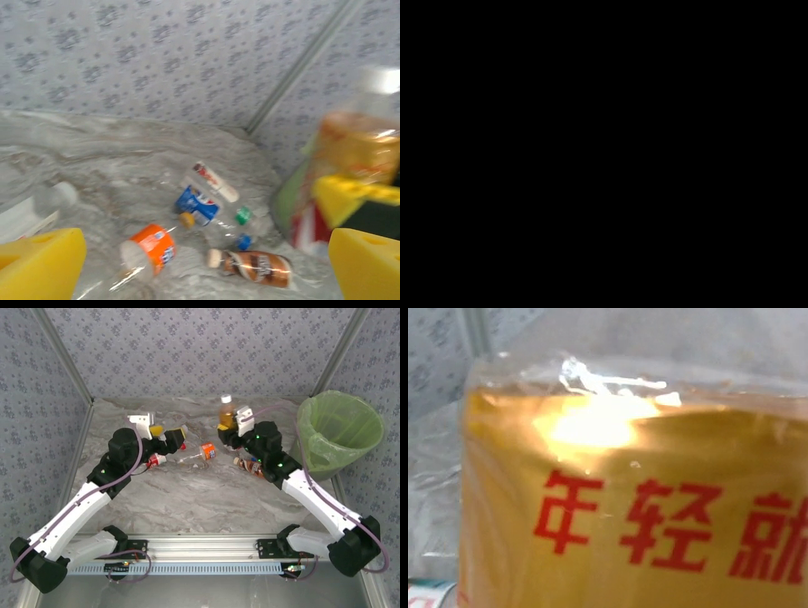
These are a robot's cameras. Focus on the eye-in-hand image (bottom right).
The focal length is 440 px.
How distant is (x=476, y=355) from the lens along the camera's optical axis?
2.849 feet

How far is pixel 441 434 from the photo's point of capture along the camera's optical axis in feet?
2.351

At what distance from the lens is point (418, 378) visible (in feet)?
2.650

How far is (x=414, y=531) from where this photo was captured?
0.552 metres

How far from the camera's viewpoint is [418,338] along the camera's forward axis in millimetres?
779

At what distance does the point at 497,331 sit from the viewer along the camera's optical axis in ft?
2.731

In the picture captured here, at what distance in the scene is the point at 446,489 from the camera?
0.611m

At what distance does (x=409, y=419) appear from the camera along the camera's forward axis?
32.50 inches

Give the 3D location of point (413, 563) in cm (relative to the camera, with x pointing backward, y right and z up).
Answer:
(-51.3, -21.3, -11.7)

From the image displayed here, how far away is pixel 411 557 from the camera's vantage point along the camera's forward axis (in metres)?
0.521
